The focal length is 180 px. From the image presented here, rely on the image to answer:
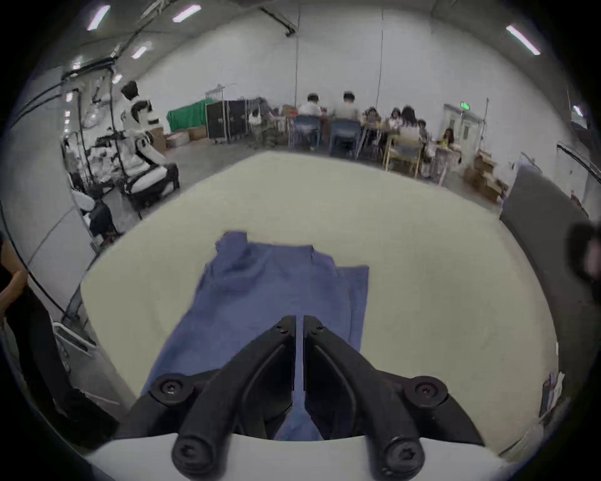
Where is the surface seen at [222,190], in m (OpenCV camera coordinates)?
(-0.353, -0.230, 0.730)

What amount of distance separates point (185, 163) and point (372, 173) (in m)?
3.805

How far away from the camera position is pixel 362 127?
106.15 inches

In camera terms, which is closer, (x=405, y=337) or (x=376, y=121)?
(x=405, y=337)

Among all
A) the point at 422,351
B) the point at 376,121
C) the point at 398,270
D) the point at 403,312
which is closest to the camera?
the point at 422,351

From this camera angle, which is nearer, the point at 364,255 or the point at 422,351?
the point at 422,351

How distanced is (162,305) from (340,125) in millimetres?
3088

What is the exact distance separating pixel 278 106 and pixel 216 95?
2.933 meters

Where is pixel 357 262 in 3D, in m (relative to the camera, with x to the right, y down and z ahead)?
(0.140, 0.053, 0.427)

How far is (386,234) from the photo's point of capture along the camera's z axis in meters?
0.523

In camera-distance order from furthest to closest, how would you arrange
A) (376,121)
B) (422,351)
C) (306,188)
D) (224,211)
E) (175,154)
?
1. (175,154)
2. (376,121)
3. (306,188)
4. (224,211)
5. (422,351)

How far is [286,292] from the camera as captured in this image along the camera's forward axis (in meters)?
0.354

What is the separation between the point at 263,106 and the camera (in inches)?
111.79

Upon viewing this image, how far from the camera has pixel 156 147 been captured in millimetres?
4260

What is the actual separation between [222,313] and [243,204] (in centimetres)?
43.1

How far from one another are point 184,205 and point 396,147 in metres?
2.883

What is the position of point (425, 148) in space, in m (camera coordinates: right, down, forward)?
(2.927, -2.181, 3.139)

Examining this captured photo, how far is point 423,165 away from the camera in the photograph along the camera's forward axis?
9.406ft

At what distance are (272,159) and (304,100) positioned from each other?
17.353 ft

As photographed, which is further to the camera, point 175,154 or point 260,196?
point 175,154

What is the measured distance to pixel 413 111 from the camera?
189.6 cm

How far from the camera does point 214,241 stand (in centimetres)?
46.7

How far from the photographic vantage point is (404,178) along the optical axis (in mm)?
1027
